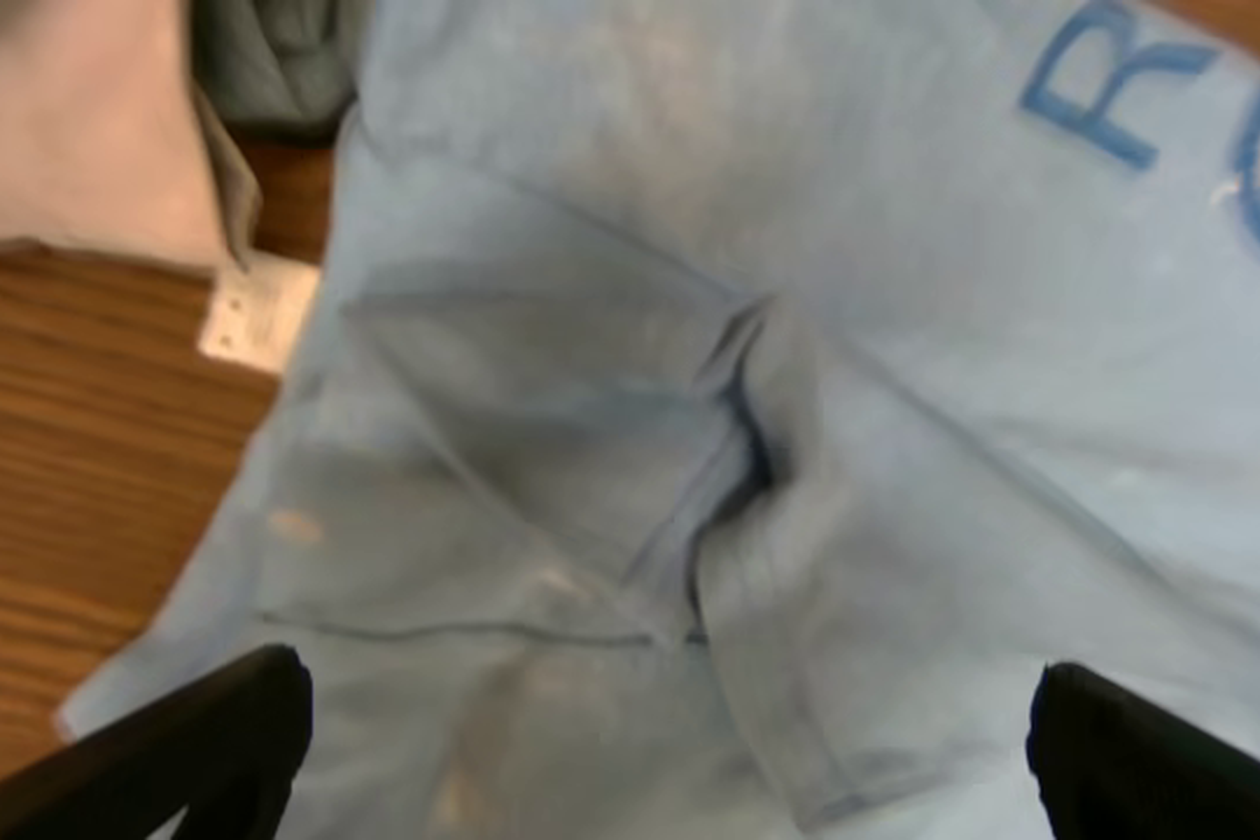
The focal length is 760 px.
breadth of the small white tag at (x=262, y=292): 23 mm
